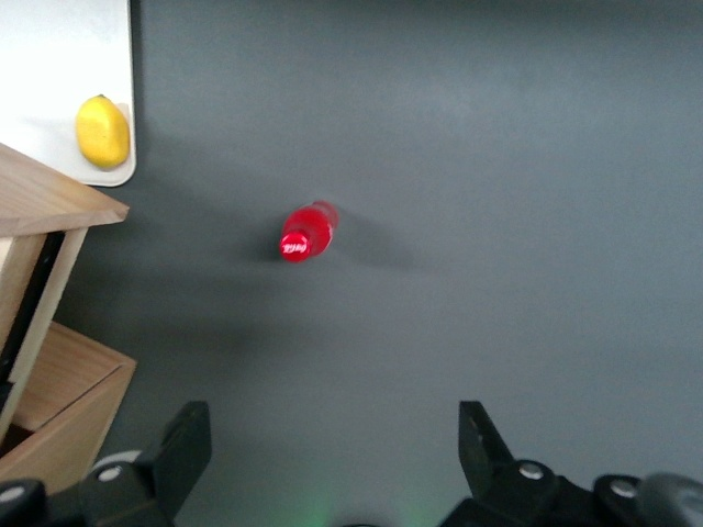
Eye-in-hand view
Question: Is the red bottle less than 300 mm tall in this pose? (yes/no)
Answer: yes

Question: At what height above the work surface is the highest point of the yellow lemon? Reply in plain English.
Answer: Its top is 47 mm up.

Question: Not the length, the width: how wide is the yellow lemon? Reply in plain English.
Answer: About 60 mm, judging by the image.

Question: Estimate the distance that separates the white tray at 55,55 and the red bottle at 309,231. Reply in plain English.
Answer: Around 411 mm.

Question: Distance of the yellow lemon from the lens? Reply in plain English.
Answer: The camera is 492 mm from the yellow lemon.

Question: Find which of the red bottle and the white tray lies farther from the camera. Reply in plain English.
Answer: Farther: the white tray

